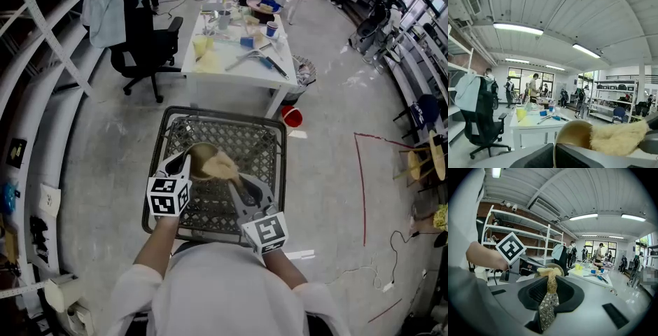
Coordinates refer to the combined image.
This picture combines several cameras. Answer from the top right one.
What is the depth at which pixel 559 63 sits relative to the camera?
4.552 m

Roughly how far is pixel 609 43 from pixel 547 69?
4055mm

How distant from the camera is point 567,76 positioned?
19.152 feet

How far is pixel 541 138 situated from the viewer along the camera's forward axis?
1.481 m

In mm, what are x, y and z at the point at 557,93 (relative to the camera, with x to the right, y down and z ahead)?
(348, 649, 5482)

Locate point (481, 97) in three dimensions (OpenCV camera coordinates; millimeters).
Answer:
(-741, 102, 667)

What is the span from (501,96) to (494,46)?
3.000 meters

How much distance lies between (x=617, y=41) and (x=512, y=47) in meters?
4.041

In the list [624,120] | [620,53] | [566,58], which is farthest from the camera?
[566,58]

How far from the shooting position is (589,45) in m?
2.805

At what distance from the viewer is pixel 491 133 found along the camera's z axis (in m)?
0.728

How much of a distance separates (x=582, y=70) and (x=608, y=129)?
5392 millimetres

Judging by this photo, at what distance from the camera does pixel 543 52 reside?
379.2cm

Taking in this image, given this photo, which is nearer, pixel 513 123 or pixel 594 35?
pixel 513 123

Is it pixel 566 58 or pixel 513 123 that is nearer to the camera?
pixel 513 123

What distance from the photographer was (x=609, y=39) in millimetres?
2198

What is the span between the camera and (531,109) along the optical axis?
3.224 ft
